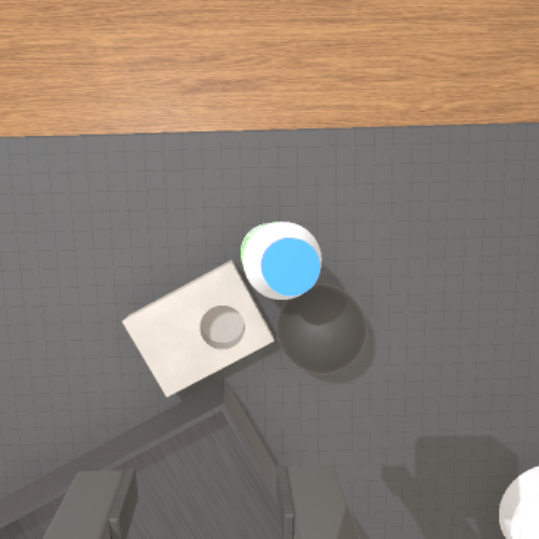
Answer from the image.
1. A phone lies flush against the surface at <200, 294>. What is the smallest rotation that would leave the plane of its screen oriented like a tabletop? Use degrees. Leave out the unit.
0
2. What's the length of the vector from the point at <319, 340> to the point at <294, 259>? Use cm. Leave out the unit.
9
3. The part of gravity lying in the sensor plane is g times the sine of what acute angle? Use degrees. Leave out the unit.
8
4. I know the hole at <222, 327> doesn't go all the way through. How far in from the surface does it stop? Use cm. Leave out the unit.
2
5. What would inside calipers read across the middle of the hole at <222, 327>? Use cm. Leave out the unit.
3
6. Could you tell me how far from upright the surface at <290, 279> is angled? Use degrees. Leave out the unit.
90
